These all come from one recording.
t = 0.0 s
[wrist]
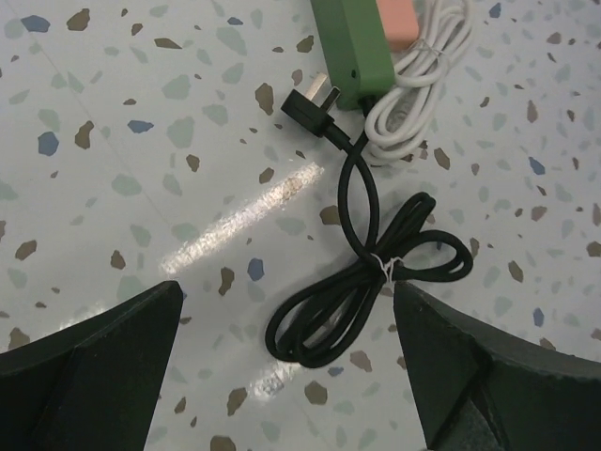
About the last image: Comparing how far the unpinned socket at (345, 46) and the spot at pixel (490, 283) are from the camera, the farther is the spot at pixel (490, 283).
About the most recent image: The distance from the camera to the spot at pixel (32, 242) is 22 cm.
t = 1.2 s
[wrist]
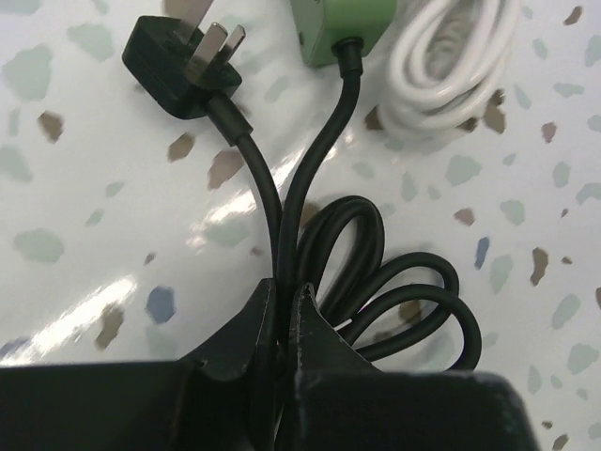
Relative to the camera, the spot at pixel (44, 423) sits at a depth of 3 cm.
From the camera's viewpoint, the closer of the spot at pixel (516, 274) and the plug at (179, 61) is the plug at (179, 61).
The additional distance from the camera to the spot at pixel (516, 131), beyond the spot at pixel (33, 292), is 4 cm.
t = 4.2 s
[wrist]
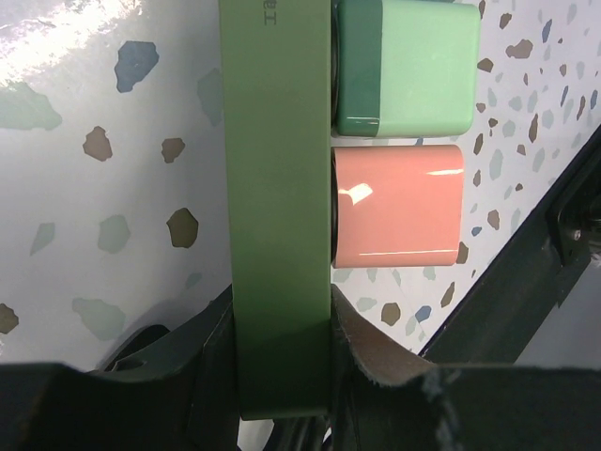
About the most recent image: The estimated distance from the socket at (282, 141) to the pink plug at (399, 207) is 5 cm.
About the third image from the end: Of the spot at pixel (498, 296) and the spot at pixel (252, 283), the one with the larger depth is the spot at pixel (498, 296).
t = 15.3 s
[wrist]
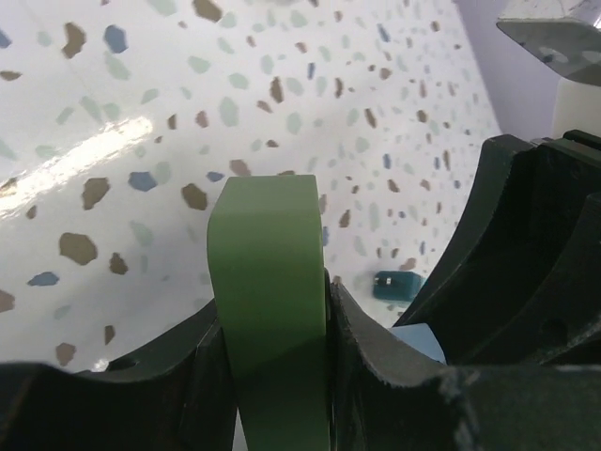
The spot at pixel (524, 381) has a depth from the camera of 3 cm.
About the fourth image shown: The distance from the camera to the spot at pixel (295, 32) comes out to 30 cm.
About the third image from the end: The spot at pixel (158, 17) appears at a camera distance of 13 cm.
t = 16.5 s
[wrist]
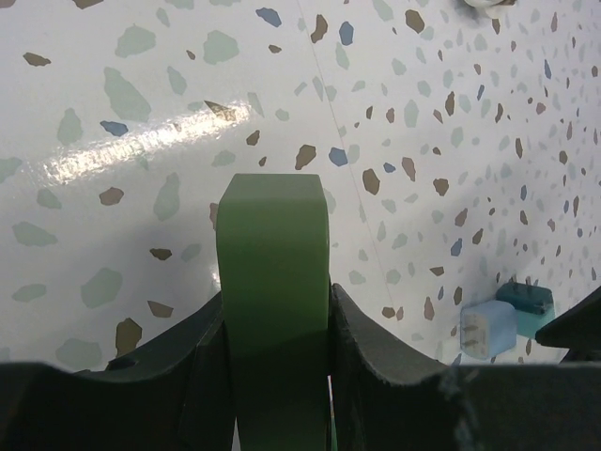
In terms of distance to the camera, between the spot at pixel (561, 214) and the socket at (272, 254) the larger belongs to the spot at pixel (561, 214).
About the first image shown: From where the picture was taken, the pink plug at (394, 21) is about 28 cm away.
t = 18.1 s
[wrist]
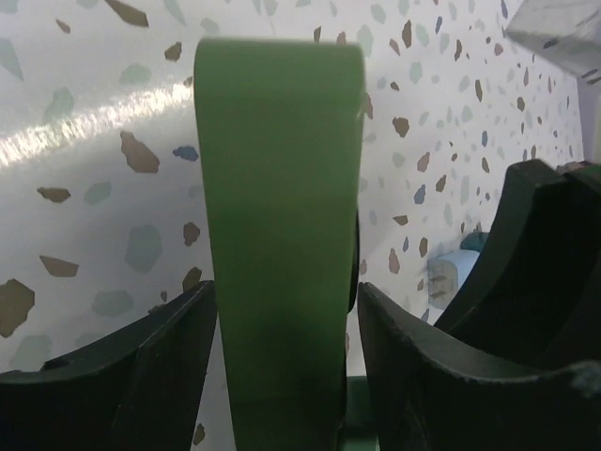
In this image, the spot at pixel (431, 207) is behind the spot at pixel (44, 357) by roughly 16 cm.
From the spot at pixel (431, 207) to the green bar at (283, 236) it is 24 cm.
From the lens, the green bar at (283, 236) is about 9 cm away.
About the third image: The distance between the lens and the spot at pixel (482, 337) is 29 cm.
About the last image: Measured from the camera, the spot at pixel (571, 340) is 9 cm away.
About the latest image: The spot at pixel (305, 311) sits 9 cm from the camera.
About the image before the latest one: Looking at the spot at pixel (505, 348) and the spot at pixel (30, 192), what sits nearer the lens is the spot at pixel (30, 192).
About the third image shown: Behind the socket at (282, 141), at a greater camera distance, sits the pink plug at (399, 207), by 2 cm.
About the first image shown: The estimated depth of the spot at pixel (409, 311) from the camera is 13 cm.
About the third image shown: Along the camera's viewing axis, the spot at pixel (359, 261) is 12 cm out.
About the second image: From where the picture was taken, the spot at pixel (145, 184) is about 16 cm away.
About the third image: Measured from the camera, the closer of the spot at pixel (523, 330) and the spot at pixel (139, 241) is the spot at pixel (139, 241).
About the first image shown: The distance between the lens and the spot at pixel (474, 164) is 32 cm.
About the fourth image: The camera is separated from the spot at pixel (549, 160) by 12 cm.
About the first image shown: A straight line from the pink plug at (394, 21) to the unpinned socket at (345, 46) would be 6 cm long.
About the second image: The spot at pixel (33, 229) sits 15 cm from the camera.
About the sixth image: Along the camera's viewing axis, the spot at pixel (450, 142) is 31 cm out.
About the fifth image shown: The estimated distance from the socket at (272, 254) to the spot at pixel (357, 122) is 18 cm.
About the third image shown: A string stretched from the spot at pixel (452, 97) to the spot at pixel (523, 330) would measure 29 cm.
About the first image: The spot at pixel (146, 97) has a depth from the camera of 25 cm.
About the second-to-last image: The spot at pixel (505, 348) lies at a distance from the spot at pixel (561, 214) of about 20 cm.
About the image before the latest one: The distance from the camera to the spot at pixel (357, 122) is 25 cm.
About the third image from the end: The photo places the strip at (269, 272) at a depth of 9 cm.
